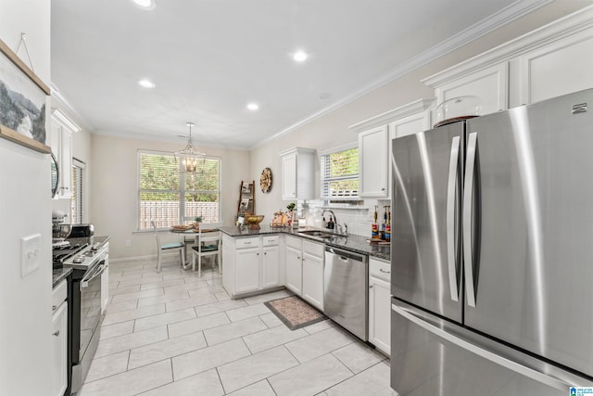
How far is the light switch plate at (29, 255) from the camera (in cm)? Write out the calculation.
Endpoints: (31, 235), (30, 273)
Physical size: about 14.4 cm
Size in pixels = sqrt((31 - 30)^2 + (273 - 235)^2) = 38 px
Focal length: about 250 px
Depth = focal length * physical size / size in pixels = 250 * 14.4 / 38 = 94.7 cm
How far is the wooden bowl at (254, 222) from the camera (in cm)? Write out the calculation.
Endpoints: (244, 219), (263, 219)
Physical size: about 33.9 cm
Size in pixels = 263 - 244 = 19 px
Depth = focal length * physical size / size in pixels = 250 * 33.9 / 19 = 446.1 cm
